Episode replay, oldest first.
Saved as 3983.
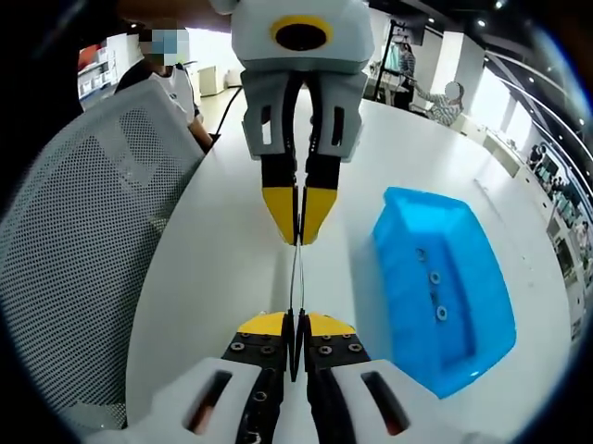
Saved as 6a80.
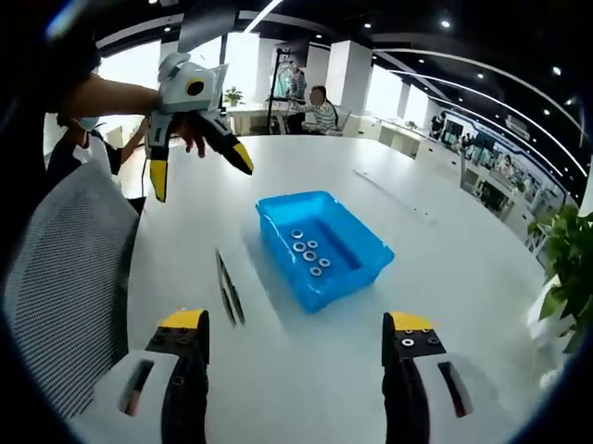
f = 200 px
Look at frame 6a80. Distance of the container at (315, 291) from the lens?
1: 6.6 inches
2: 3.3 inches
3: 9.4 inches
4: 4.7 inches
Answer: 1: 6.6 inches
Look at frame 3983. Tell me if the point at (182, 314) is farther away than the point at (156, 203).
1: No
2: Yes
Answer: 1: No
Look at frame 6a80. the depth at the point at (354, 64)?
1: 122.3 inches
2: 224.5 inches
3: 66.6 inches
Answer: 1: 122.3 inches
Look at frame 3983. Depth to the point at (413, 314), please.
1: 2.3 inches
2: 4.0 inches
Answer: 2: 4.0 inches
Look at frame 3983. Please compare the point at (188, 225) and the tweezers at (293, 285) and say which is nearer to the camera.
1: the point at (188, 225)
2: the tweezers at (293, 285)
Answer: 2: the tweezers at (293, 285)
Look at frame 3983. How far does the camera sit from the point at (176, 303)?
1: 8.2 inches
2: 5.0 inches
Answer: 2: 5.0 inches
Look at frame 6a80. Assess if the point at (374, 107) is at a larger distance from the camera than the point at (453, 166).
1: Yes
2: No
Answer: 1: Yes
